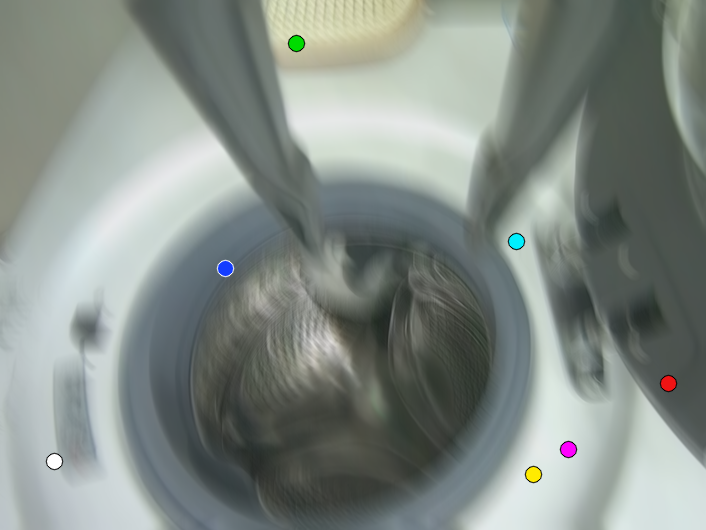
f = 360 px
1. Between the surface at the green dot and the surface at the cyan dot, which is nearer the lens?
The surface at the cyan dot.
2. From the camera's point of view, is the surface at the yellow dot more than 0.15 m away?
Yes.
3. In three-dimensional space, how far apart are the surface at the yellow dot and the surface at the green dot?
0.514 m.
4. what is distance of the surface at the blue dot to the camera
0.399 m.
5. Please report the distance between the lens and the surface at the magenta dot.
0.234 m.
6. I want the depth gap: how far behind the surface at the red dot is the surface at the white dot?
0.095 m.
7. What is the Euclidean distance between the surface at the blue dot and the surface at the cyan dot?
0.298 m.
